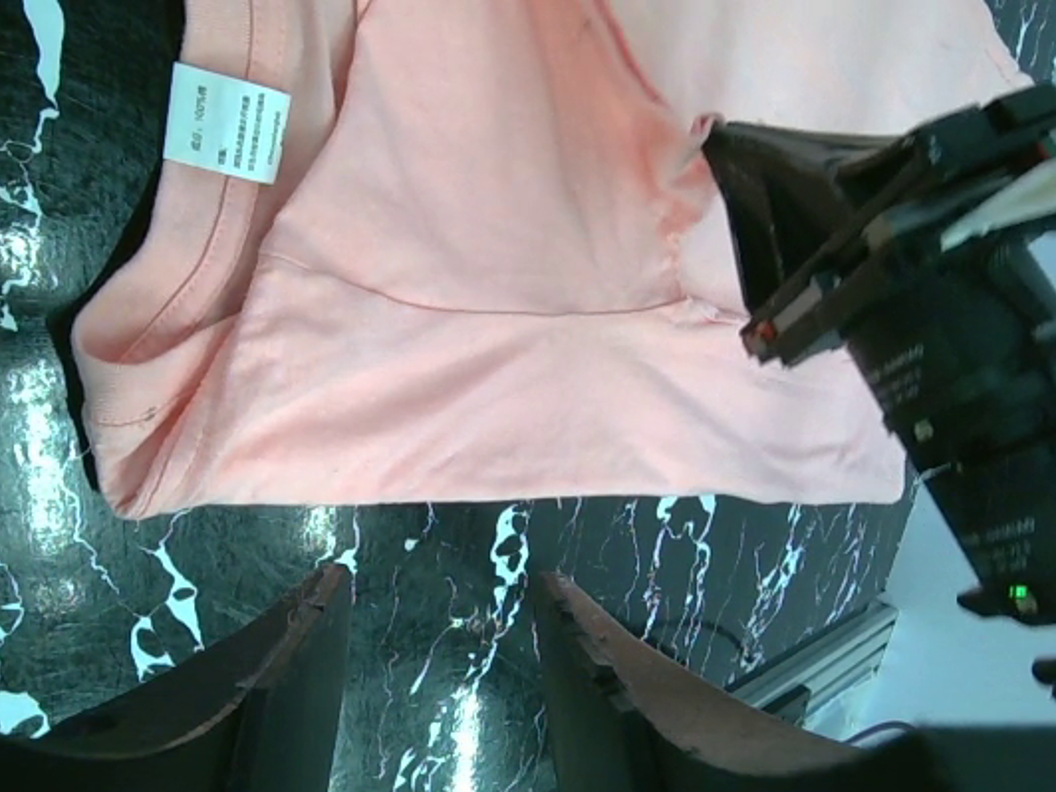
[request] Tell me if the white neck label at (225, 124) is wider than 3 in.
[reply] No.
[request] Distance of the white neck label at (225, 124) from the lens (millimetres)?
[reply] Roughly 212 mm from the viewpoint.
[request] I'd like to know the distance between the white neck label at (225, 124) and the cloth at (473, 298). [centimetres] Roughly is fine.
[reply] My estimate is 11 cm.
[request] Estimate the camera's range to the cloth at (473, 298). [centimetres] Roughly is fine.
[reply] The camera is 29 cm from the cloth at (473, 298).
